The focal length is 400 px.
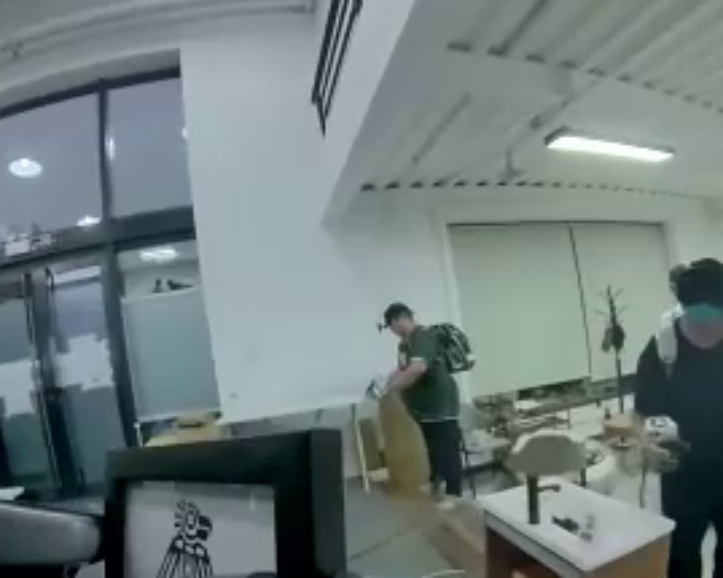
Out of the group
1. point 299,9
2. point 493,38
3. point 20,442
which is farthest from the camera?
point 299,9

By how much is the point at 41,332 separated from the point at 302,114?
3.487 meters

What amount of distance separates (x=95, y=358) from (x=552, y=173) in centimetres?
504.4

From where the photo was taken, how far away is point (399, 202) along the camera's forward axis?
4.196 meters

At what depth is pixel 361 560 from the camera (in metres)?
1.909

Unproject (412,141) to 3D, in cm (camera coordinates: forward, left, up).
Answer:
(320.3, -40.6, 115.5)

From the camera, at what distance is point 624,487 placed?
109.29 inches

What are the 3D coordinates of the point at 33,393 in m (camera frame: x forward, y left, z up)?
(3.265, 3.337, -0.953)

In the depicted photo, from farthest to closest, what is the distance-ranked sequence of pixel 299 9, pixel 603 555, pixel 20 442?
pixel 299 9 > pixel 20 442 > pixel 603 555

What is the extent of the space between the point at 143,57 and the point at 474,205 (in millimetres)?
3848

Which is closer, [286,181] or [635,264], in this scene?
[286,181]

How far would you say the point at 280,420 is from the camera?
3.232 meters

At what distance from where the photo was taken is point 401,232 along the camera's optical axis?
4157 millimetres

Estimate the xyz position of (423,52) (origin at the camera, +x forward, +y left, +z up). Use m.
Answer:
(1.797, -0.294, 1.075)

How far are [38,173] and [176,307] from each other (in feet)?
7.399

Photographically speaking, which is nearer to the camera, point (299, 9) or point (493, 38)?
point (493, 38)

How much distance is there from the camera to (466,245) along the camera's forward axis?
4.456 metres

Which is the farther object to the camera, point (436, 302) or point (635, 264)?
point (635, 264)

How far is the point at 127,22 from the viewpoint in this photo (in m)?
3.557

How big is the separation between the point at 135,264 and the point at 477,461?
3.932 metres

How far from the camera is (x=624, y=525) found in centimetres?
109.2

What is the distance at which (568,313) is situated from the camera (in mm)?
4664

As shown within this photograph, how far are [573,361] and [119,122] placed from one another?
5.798 metres
